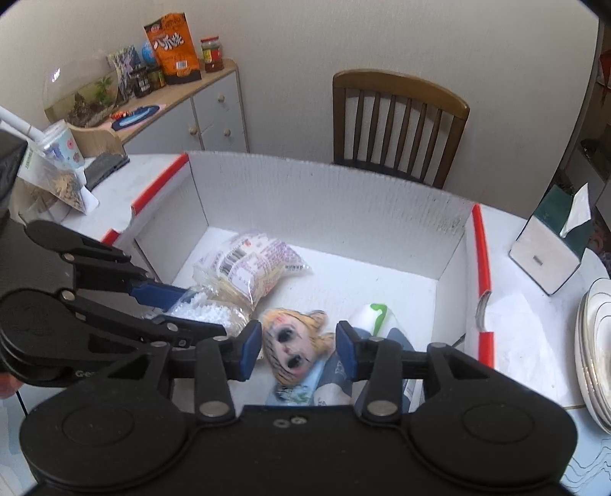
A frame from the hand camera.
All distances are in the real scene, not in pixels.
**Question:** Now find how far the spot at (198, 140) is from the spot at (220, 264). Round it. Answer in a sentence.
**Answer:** Going straight from the spot at (220, 264) to the spot at (198, 140) covers 70 cm.

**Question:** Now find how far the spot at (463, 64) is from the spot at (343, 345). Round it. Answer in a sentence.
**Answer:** Going straight from the spot at (343, 345) to the spot at (463, 64) covers 99 cm.

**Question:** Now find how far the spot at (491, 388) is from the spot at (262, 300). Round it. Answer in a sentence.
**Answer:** Going straight from the spot at (262, 300) to the spot at (491, 388) covers 23 cm.

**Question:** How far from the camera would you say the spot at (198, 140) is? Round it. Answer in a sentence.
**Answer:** Measured from the camera, the spot at (198, 140) is 78 cm away.

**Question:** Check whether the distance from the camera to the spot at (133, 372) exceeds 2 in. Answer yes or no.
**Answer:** yes

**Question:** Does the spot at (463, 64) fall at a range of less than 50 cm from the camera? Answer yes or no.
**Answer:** no

